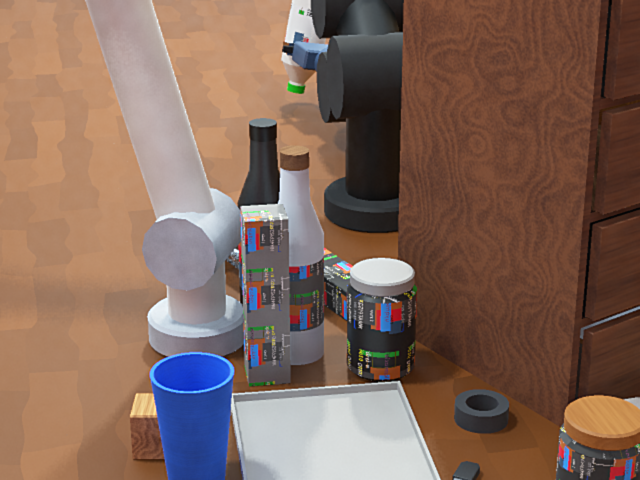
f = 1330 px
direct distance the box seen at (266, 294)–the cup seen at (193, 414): 21 cm
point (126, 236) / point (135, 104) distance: 42 cm
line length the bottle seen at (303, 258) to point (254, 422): 18 cm
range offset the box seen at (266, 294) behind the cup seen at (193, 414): 18 cm
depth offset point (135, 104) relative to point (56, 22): -144 cm
